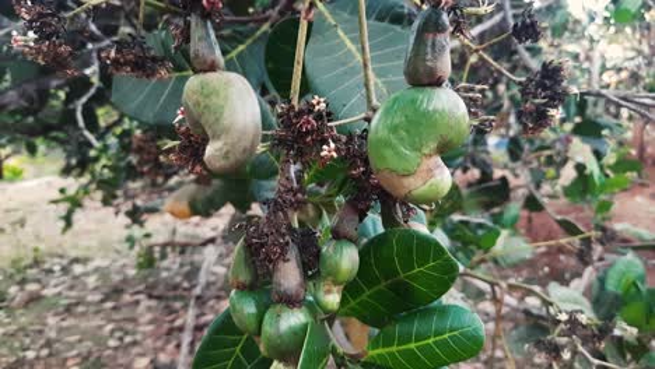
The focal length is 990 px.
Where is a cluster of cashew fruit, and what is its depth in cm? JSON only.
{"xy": [289, 297], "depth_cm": 34.8}
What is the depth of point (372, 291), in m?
0.406
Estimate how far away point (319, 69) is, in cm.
44.8
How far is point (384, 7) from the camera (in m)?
0.505
